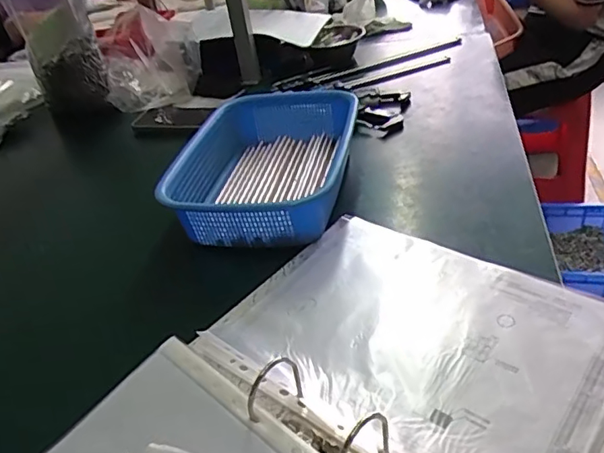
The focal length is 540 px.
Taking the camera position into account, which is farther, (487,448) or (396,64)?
(396,64)

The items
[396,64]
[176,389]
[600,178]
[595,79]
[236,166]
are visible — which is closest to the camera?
[176,389]

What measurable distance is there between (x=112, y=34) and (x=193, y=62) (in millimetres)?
198

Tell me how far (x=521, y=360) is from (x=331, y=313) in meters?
0.17

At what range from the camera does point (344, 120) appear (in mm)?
724

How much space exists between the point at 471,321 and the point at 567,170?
59.11 inches

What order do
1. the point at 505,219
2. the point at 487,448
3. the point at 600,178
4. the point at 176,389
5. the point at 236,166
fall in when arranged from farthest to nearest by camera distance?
the point at 600,178
the point at 236,166
the point at 505,219
the point at 176,389
the point at 487,448

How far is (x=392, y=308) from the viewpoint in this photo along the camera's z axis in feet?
1.63

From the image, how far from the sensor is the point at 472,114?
798mm

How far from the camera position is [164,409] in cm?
39.9

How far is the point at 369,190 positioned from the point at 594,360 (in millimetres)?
335

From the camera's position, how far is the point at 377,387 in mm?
429

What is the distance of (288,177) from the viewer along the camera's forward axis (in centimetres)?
74.8

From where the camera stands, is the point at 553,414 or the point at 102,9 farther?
the point at 102,9

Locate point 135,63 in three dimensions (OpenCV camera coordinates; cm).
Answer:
(-31.9, -31.1, 102.9)

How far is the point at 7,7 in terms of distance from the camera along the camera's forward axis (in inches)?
36.92

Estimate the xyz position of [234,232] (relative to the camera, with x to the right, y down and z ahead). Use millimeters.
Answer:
(-73, 7, 588)

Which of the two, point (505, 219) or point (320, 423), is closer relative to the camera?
point (320, 423)

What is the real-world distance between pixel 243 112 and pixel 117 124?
360 millimetres

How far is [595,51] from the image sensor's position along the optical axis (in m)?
1.36

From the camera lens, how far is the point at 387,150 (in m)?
0.75

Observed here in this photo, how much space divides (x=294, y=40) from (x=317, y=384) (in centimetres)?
70.3

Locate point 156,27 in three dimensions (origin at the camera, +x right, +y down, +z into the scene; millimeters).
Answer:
(-270, -369, 997)
